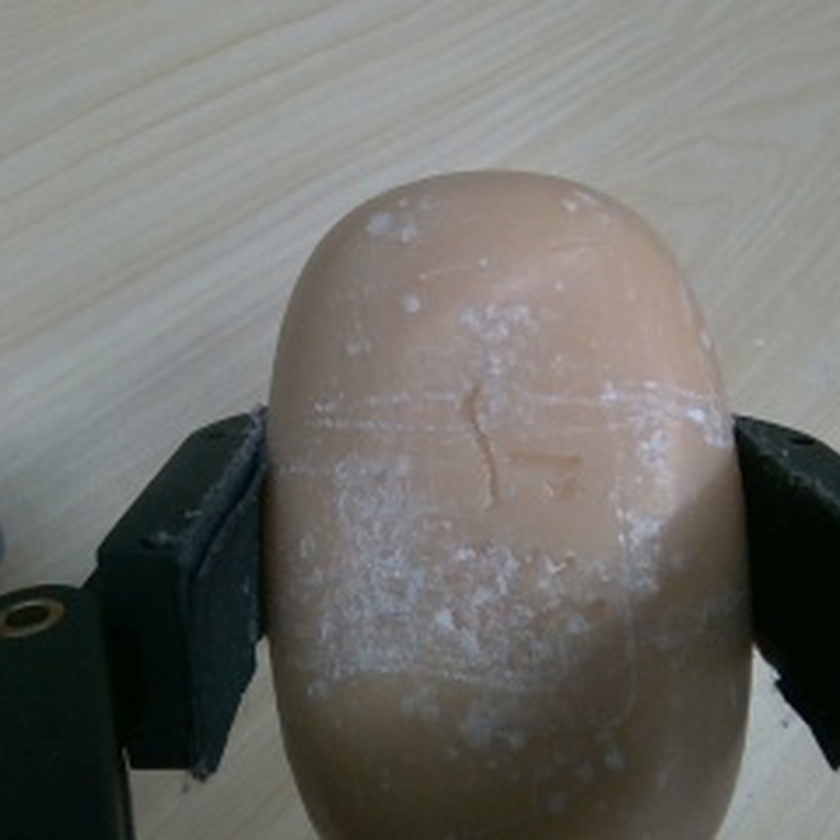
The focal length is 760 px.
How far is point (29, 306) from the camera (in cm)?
19.4
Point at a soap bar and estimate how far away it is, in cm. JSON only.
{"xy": [509, 603], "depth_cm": 7.3}
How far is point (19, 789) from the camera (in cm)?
4.9
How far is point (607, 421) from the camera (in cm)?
7.7
